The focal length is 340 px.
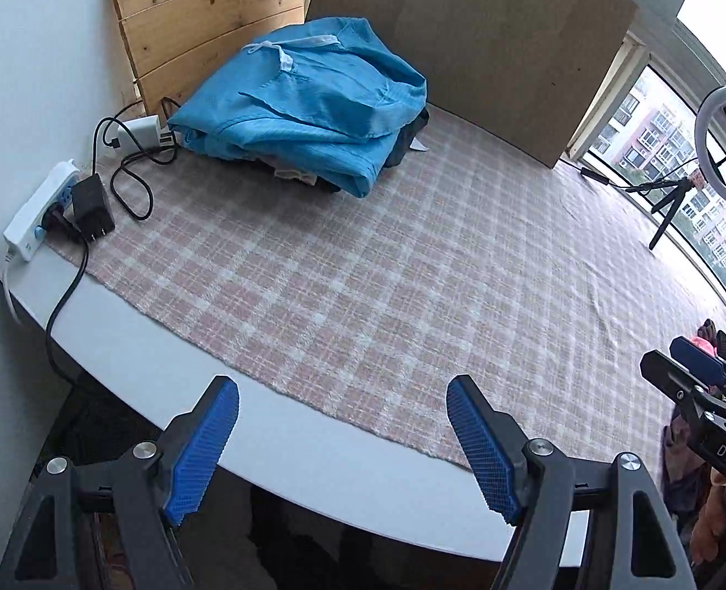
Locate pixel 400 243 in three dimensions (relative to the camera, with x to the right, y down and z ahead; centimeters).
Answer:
(3.4, -4.7, 30.8)

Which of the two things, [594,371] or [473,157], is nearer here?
[594,371]

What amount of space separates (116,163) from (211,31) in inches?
10.04

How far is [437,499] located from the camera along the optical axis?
0.685ft

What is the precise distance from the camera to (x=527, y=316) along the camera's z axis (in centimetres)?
30.1

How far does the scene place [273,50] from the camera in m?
0.328

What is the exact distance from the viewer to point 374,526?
0.630 feet

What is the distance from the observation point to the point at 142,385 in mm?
201

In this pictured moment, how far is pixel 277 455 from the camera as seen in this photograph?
7.99 inches

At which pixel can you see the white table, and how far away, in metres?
(294, 460), 0.204 metres

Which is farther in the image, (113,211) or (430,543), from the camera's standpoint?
(113,211)

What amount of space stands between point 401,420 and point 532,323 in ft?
0.545

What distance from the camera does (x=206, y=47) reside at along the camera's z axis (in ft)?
1.182

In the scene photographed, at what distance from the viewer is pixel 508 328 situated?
0.289m

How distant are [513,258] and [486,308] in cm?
8.0

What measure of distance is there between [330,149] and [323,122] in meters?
0.036

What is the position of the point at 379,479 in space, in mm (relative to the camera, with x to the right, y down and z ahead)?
(13, 129, 210)

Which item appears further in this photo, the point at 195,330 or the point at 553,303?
the point at 553,303
